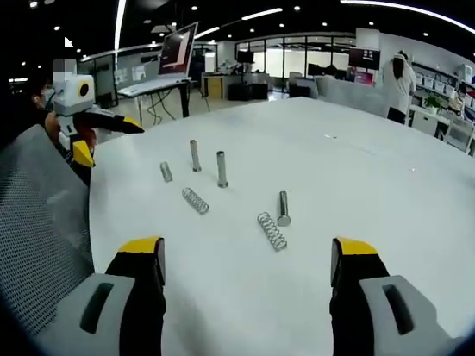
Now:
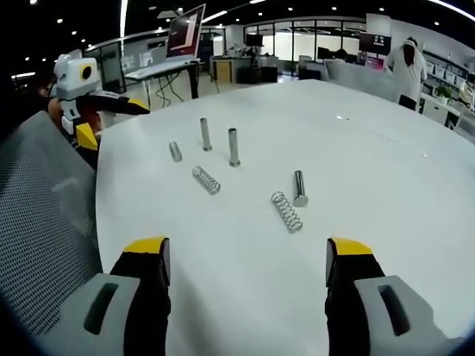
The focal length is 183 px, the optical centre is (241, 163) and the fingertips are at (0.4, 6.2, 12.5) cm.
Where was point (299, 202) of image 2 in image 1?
[282, 221]
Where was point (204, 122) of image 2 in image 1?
[194, 144]
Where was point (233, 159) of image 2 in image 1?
[221, 181]
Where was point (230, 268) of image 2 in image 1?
[218, 285]
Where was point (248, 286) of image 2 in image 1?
[236, 302]
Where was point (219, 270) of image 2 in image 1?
[208, 287]
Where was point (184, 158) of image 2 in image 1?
[175, 178]
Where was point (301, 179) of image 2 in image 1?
[285, 200]
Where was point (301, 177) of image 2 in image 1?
[285, 197]
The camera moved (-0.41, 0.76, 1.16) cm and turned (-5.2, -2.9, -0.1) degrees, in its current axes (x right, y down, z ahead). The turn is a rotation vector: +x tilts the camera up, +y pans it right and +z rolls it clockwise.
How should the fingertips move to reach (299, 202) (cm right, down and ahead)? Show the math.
In image 1: (282, 221)
Lens distortion: small
With the camera's turn undone = (282, 221) rotated by (5.2, 2.9, 0.1) degrees = (291, 204)
Parallax in x = 291 - 299 = -8 px, too small to triangulate
Depth by eye ≈ 20.8 cm
Right of the camera ≈ 7.0 cm
Down from the camera ≈ 4.7 cm
Offset = (right, down, depth) - fingertips = (7.0, 4.7, 20.8) - (0.4, 6.2, 12.5) = (6.6, -1.5, 8.3) cm
If I closed now, would that point be between the fingertips? no
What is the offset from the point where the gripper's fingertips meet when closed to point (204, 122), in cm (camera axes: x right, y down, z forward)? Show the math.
In image 1: (194, 144)
Lens distortion: small
With the camera's turn undone = (194, 144) rotated by (5.2, 2.9, 0.1) degrees = (203, 127)
Parallax in y = 127 - 122 = 5 px, too small to triangulate
Depth by eye ≈ 29.9 cm
Right of the camera ≈ -6.2 cm
Down from the camera ≈ -6.8 cm
Offset = (right, down, depth) - fingertips = (-6.2, -6.8, 29.9) - (0.4, 6.2, 12.5) = (-6.6, -13.0, 17.4) cm
If I closed now, would that point be between the fingertips? no
